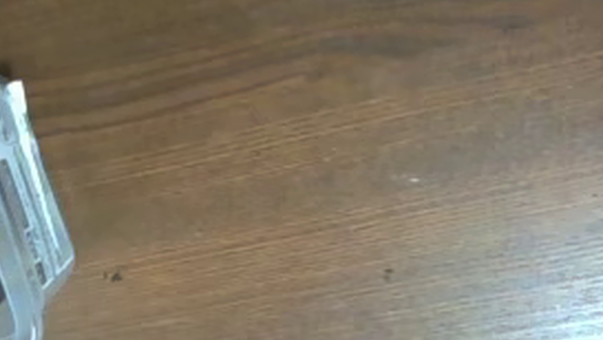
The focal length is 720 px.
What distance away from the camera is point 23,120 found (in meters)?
0.33

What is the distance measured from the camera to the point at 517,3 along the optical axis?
0.35 m

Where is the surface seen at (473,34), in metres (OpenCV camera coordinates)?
(0.079, -0.064, 0.347)

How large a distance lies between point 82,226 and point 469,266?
7.53 inches

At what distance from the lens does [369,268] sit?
0.36m

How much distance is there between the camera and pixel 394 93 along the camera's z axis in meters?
0.35

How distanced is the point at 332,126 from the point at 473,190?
0.07 meters

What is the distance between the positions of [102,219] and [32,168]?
0.05 metres

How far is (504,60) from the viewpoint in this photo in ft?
1.15

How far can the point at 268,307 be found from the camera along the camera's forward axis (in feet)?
1.19

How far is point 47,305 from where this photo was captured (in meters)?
0.36

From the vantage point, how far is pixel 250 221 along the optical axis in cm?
35.6

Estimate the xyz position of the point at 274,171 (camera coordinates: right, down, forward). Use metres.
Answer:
(-0.014, 0.000, 0.353)

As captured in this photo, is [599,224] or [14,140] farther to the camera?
[599,224]

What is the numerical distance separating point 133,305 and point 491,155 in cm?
19.0

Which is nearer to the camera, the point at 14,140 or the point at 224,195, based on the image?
the point at 14,140

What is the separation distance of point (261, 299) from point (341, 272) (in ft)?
0.14

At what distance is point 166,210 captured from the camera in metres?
0.35

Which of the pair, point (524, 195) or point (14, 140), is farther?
point (524, 195)

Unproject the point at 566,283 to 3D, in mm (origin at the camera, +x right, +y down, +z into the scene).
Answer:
(125, 54, 365)

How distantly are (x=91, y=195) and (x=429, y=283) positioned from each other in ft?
0.56
